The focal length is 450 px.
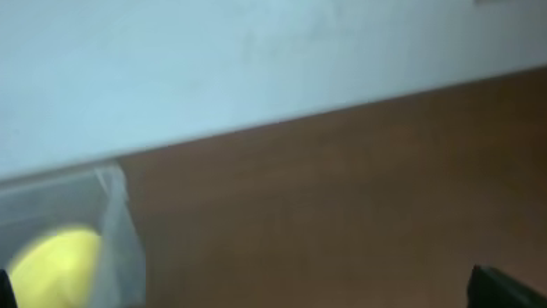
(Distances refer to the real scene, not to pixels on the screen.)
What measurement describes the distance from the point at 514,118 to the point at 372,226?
25.9 centimetres

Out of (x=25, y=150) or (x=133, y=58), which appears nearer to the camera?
(x=133, y=58)

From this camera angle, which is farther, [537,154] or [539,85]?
[539,85]

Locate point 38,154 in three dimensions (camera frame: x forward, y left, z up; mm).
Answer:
(706, 387, -2)

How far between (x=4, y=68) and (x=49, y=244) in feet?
0.94

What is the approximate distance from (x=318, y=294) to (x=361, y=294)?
42 millimetres

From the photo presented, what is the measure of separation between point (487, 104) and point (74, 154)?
629 millimetres

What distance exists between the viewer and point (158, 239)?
0.56 m

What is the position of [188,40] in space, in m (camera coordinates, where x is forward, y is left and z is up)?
(0.608, 0.119, 0.157)

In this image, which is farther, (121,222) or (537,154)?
(537,154)

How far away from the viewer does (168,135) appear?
2.320 feet

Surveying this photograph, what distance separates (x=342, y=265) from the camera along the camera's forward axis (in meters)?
0.49

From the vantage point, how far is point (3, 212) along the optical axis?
49.6 centimetres

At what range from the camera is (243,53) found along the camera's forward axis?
629 millimetres

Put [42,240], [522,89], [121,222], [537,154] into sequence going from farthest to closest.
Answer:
[522,89] → [537,154] → [42,240] → [121,222]

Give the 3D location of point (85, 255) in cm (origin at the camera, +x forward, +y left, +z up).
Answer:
(49.2, 21.1, -11.4)

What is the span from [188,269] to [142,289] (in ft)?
0.18

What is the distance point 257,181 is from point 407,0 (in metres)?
0.31

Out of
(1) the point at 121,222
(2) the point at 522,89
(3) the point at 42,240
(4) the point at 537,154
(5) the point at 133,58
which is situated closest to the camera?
(1) the point at 121,222

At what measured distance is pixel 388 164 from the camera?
23.32 inches

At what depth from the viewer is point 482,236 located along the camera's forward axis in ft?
1.62

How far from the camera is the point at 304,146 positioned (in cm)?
64.8

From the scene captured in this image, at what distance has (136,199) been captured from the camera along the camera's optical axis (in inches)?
24.48
